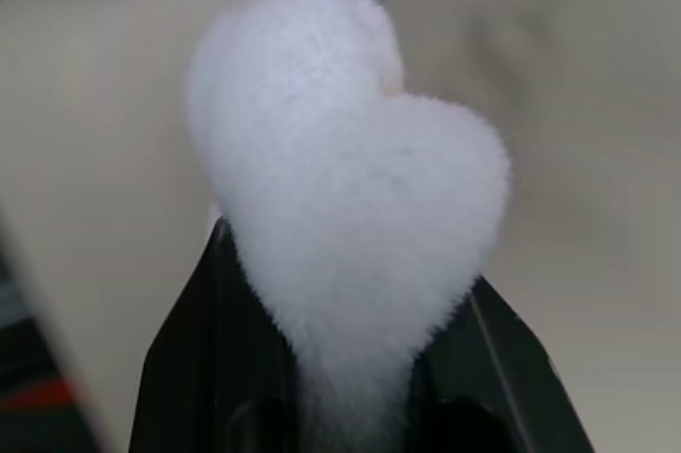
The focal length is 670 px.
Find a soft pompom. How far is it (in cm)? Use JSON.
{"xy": [355, 207], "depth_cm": 5.9}
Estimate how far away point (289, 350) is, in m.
0.06
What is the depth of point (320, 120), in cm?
6.3
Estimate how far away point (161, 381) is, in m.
0.06
